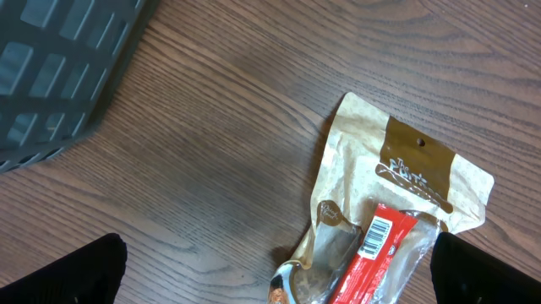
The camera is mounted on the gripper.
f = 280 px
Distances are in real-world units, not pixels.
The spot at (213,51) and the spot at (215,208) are 139 mm apart.
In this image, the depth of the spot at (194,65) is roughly 240 mm.
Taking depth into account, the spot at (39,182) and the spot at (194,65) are 182 mm apart.
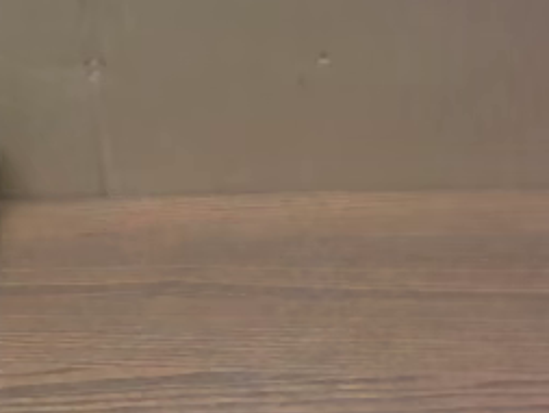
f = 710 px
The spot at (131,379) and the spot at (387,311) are 168 mm apart.
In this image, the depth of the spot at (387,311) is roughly 462 mm.
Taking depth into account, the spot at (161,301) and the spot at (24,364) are 104 mm apart.
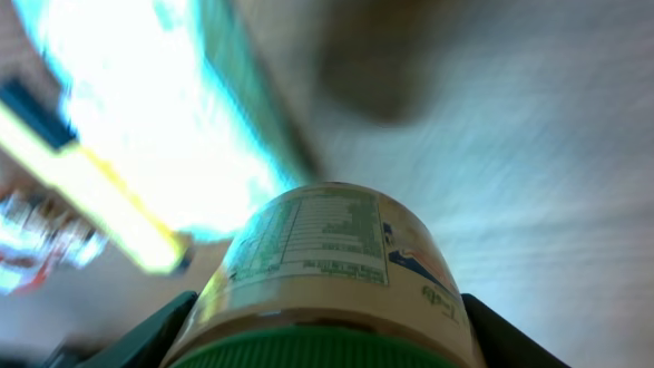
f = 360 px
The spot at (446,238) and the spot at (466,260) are 19 mm apart.
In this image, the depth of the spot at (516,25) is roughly 112 mm.
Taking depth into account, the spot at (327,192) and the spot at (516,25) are 81 mm apart.
